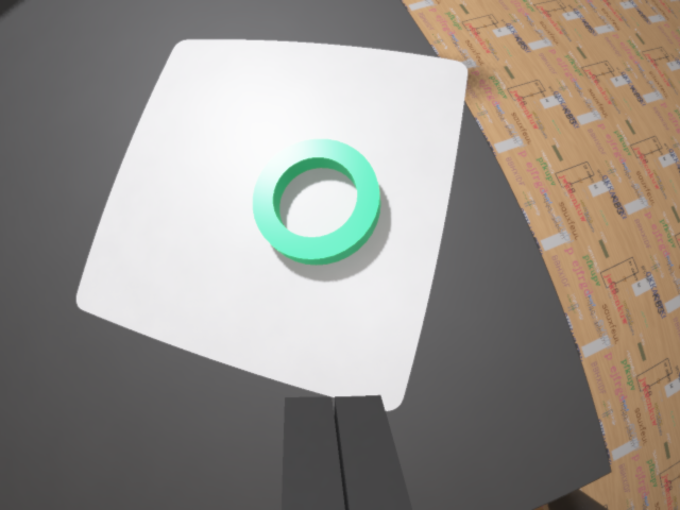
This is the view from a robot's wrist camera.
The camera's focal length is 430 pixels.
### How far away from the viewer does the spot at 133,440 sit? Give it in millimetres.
Somewhere near 371 mm.

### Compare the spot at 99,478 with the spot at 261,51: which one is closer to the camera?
The spot at 99,478 is nearer the lens.

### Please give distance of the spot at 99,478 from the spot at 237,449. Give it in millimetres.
roughly 170 mm

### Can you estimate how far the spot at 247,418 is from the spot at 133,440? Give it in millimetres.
128 mm or so.

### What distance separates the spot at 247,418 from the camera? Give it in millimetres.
364 mm, roughly.

